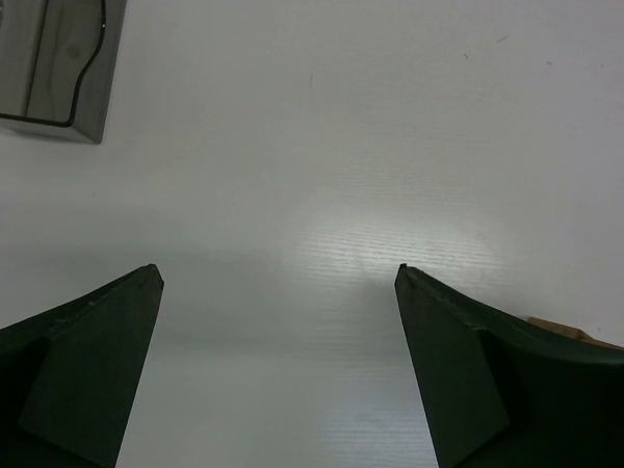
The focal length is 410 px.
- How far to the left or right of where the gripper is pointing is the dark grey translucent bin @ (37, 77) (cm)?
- Lining my fingers up with the dark grey translucent bin @ (37, 77) takes a sideways move of 21 cm to the left.
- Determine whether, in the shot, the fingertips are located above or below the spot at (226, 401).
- The fingertips appear above the spot at (226, 401) in the shot.
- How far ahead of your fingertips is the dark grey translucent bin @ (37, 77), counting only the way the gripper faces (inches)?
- Ignoring sideways offset, the dark grey translucent bin @ (37, 77) is ahead of the fingertips along the tool axis by 9 in.
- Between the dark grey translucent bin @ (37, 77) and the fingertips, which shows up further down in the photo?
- In the photo, the fingertips appear further down.
